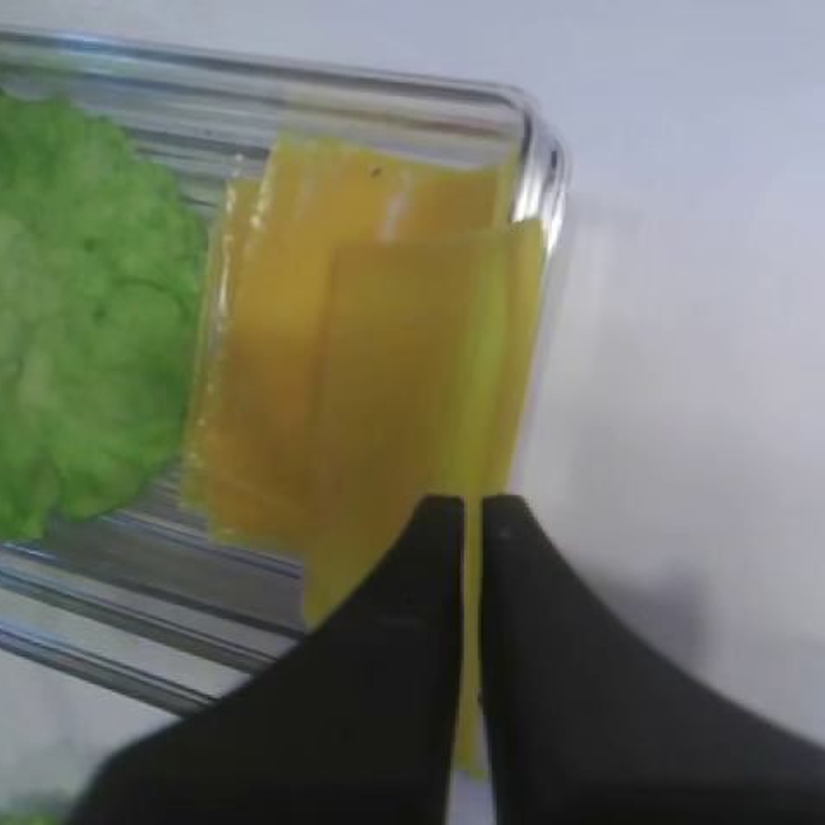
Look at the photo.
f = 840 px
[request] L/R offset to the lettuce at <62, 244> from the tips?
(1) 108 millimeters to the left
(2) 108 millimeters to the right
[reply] (1)
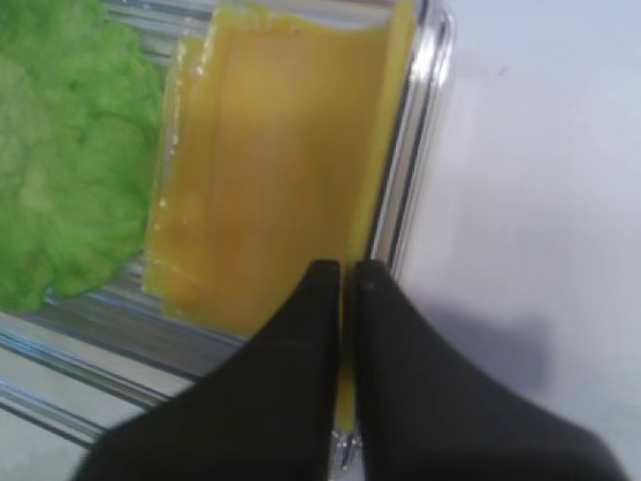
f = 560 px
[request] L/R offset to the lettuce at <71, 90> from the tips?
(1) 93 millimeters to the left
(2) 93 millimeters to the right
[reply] (1)
